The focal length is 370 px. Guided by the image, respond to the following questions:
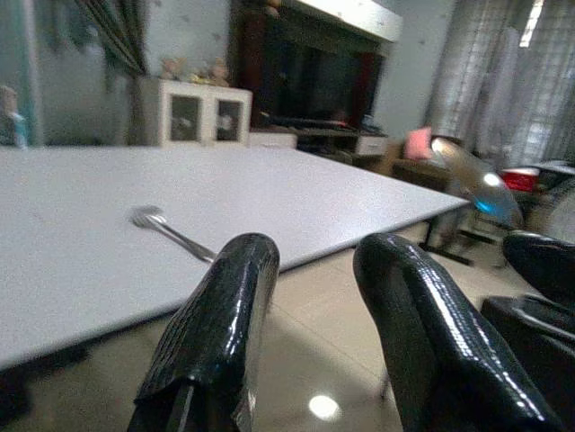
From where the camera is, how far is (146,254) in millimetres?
397

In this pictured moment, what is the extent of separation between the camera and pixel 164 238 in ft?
1.433

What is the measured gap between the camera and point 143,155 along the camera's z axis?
85.6 cm

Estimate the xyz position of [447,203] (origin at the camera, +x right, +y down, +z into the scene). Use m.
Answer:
(0.328, -0.023, 0.764)

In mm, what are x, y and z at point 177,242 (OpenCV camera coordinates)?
(-133, 32, 431)

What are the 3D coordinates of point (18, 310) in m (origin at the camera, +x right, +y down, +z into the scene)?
(-0.217, 0.076, 0.290)

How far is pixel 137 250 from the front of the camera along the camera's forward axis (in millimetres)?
401

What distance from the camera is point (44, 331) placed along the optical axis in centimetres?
27.4

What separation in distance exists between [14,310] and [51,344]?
5.8 cm

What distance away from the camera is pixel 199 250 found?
0.415m

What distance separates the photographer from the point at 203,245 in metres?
0.438

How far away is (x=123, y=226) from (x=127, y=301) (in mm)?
161

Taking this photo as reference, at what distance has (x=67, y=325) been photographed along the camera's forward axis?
283 millimetres

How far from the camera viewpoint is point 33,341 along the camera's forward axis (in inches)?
10.42
